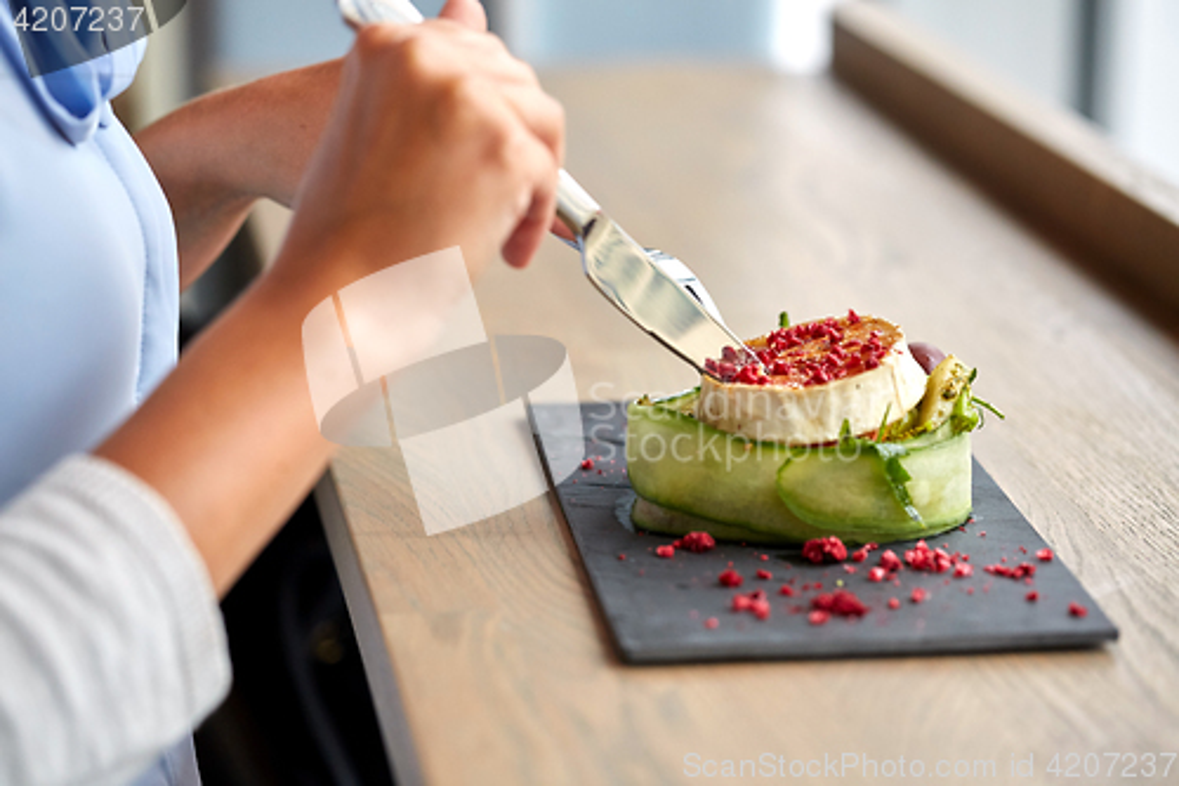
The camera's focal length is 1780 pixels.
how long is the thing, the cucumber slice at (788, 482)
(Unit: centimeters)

Roughly 11.4 centimeters.

